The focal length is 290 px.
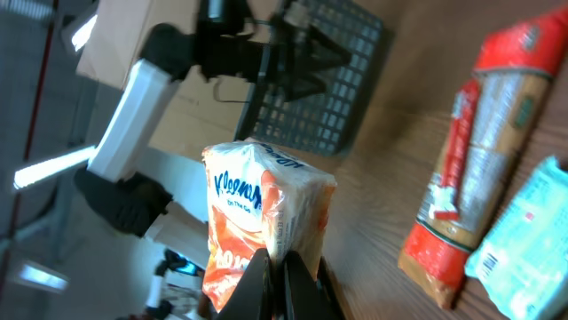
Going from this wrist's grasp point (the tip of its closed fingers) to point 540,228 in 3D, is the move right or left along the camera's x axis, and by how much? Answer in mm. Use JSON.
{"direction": "right", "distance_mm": 197}

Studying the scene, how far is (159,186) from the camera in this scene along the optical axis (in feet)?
1.608

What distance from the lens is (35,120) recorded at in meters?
3.054

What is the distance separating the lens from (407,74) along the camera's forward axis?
0.549 metres

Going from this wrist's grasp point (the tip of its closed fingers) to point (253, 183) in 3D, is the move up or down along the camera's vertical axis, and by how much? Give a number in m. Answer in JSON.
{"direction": "up", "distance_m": 0.026}

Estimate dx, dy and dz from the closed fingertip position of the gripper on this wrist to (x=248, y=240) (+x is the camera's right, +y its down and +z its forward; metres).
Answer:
(-0.012, -0.004, 0.013)

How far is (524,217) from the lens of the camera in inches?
9.06

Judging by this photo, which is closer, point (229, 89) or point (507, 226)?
point (507, 226)

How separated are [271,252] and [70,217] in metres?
4.711

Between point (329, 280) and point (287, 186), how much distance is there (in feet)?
1.798

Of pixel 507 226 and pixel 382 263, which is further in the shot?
pixel 382 263

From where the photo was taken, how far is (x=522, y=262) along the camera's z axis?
0.721 feet

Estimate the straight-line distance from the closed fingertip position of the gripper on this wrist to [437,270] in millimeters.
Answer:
264

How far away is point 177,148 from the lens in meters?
0.919

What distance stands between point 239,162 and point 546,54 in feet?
1.036

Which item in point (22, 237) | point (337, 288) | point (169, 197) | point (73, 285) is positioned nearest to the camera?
point (169, 197)

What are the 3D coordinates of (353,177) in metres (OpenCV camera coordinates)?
(0.159, 0.041, 0.634)

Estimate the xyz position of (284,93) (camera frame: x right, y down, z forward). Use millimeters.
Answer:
(5, -110, 487)

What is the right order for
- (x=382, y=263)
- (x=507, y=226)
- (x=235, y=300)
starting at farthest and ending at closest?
(x=382, y=263)
(x=507, y=226)
(x=235, y=300)

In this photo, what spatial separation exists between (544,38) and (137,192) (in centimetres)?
51.7

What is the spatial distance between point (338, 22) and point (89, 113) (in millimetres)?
3901

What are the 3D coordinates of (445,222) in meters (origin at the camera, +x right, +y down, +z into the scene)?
(0.167, 0.065, 0.293)

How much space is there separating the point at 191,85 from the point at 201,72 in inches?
19.69

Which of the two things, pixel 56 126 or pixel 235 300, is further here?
pixel 56 126

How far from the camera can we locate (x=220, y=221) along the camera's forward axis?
0.389 ft

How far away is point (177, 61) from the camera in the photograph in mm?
395

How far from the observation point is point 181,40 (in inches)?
15.23
